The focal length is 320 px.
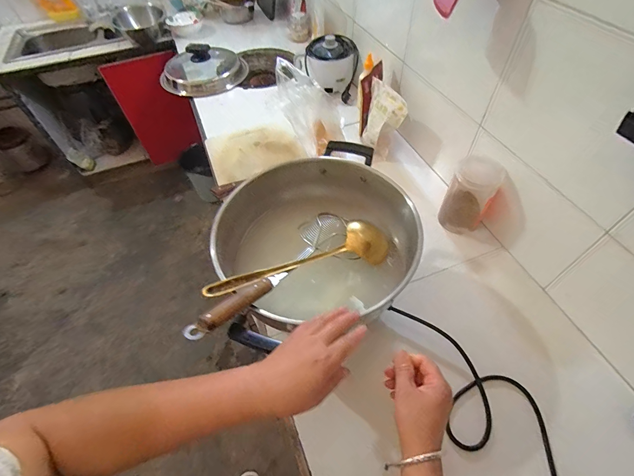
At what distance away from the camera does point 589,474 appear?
578 millimetres

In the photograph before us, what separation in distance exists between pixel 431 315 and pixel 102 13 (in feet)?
7.132

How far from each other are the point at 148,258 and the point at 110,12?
4.358ft

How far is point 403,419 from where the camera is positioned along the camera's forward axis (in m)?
0.358

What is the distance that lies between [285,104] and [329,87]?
32.0 cm

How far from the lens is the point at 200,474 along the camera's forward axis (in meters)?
1.143

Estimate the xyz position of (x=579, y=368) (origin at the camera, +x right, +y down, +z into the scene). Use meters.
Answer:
(0.536, 0.267, 0.665)

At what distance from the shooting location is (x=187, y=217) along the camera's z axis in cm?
188.3

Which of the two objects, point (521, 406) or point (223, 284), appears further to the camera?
point (521, 406)

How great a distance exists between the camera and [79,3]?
1684 millimetres

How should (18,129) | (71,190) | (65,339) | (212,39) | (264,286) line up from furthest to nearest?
(71,190)
(18,129)
(212,39)
(65,339)
(264,286)

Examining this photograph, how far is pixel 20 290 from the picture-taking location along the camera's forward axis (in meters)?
1.625

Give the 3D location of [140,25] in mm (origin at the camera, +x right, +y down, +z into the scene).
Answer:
(-801, -963, 1474)

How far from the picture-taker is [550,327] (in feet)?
2.357

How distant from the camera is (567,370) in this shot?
673 mm

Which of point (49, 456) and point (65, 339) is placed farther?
point (65, 339)

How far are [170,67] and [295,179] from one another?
108.9 centimetres

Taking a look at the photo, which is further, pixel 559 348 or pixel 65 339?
pixel 65 339

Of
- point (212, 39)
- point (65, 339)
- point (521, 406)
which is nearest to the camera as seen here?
point (521, 406)

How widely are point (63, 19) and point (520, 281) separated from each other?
96.32 inches

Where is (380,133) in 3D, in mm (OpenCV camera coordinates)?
(179, -293, 914)

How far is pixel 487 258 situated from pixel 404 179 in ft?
1.132

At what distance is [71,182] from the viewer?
2099mm
